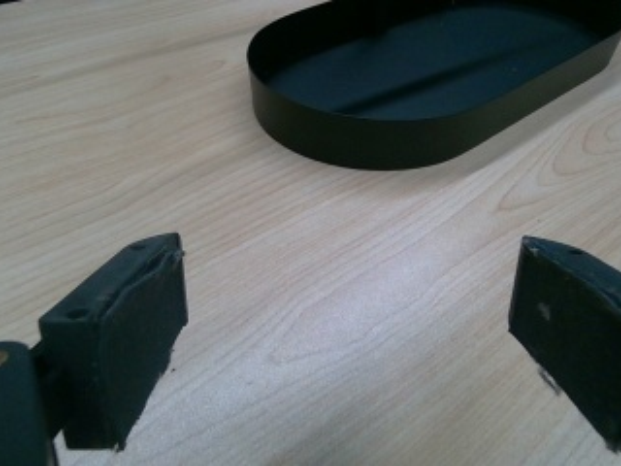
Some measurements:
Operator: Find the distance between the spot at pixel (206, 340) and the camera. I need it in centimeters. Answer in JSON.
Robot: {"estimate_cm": 15.4}
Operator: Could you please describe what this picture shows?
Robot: The picture shows a black tray with rounded ends on a light wood-grain surface, with dark gripper fingers at the left and right edges.
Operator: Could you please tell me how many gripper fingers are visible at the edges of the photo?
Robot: Two gripper fingers.
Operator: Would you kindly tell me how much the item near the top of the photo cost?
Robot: I can't tell its price from the photo.
